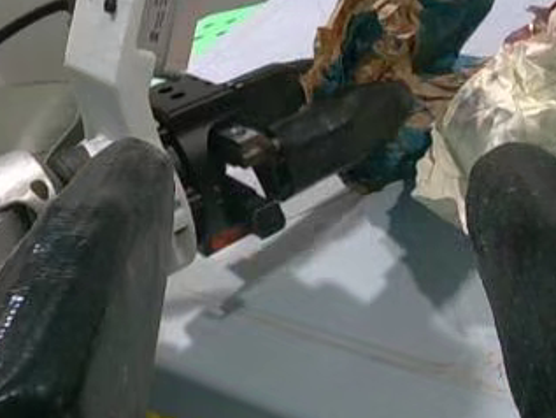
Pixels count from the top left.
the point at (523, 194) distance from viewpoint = 8.7 centimetres
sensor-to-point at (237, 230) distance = 26.9 centimetres
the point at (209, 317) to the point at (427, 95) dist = 13.7 centimetres
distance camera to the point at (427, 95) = 32.1 centimetres
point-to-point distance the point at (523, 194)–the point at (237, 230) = 18.7 centimetres
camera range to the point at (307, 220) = 32.8 centimetres
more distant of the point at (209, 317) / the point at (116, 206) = the point at (209, 317)
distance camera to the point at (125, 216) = 7.8 centimetres
